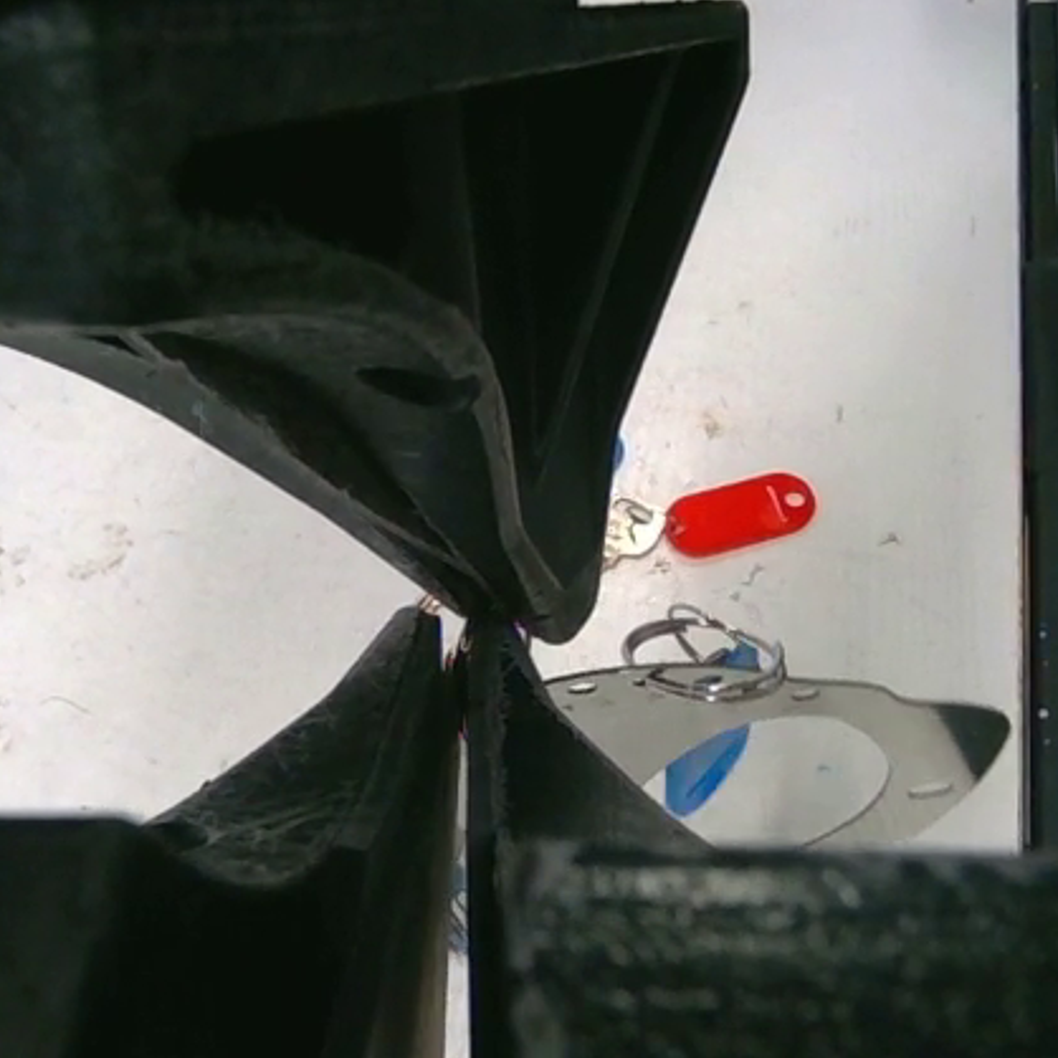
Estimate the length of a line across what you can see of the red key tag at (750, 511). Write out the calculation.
Physical size ≈ 4.9 cm
Edges: (666, 534), (813, 495)
Size in the image = √((813 - 666)² + (534 - 495)²) = 152 px
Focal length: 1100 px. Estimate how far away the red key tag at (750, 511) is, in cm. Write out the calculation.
Depth = focal length · physical size / size in the image = 1100 · 4.9 / 152 = 35.5 cm
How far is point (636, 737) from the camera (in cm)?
32.0
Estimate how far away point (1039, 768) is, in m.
0.30
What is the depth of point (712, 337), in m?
0.39
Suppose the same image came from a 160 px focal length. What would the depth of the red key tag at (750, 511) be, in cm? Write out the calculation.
Depth = focal length · physical size / size in the image = 160 · 4.9 / 152 = 5.2 cm
